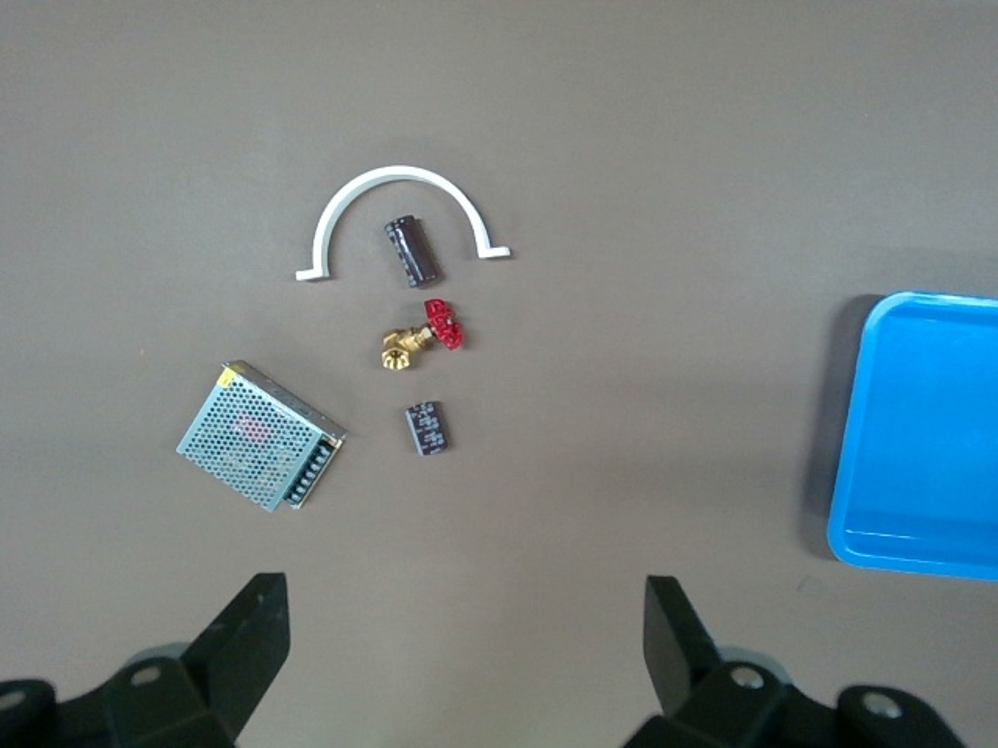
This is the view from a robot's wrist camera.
- L/R of the small black component seen at column 407, row 234 w.r.t. gripper: Left.
- wrist-cam vertical offset from the tool axis to the small black component seen at column 407, row 234: Up 16.1 cm.
- the small black component seen at column 407, row 234 approach depth from the jaw tips: 40.2 cm.
